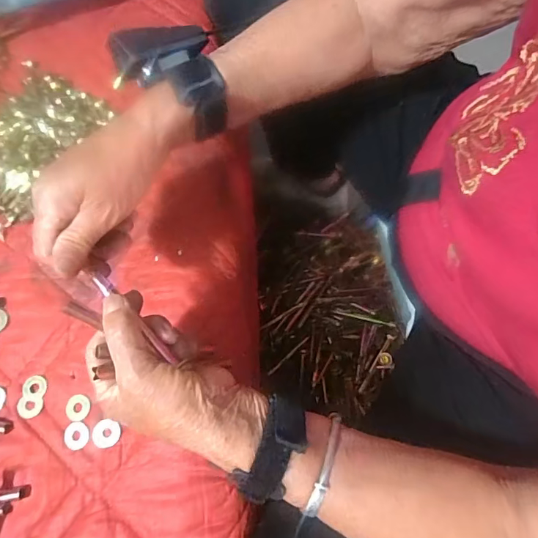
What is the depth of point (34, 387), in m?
0.385
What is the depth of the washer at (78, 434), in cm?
36.9
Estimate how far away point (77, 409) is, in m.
0.374
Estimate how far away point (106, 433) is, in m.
0.368
